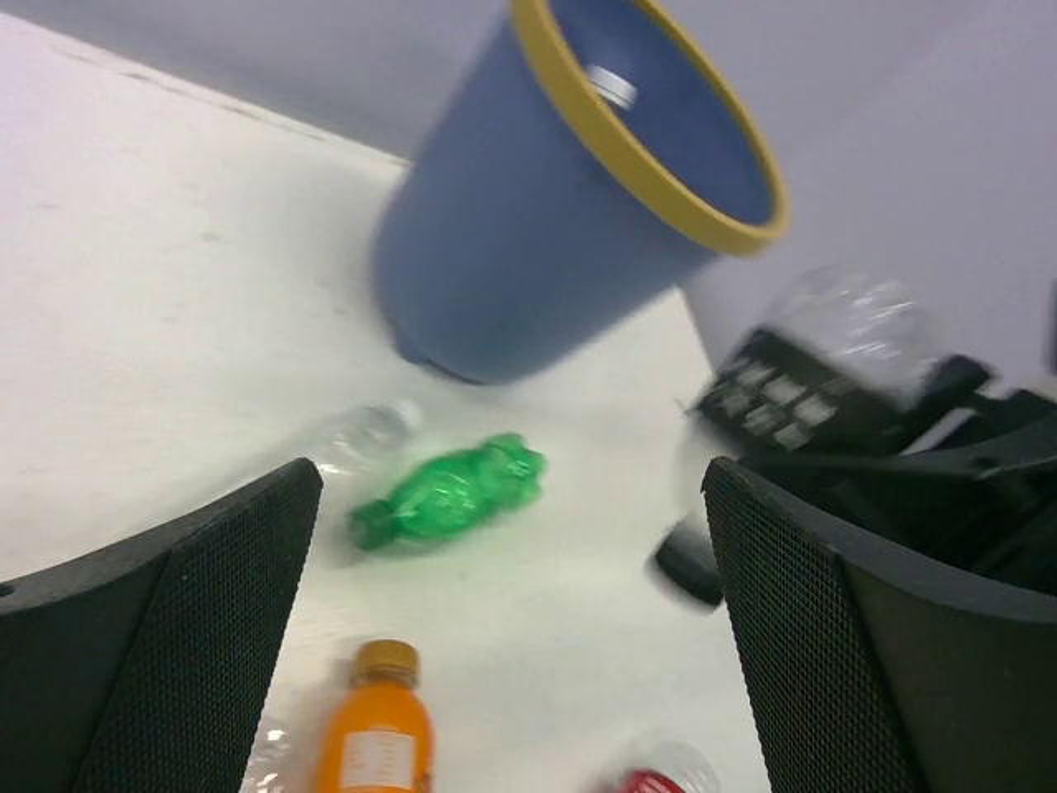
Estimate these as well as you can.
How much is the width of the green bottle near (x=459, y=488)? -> 56 mm
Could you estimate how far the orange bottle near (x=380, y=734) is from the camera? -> 338 mm
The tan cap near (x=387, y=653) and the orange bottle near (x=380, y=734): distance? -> 54 mm
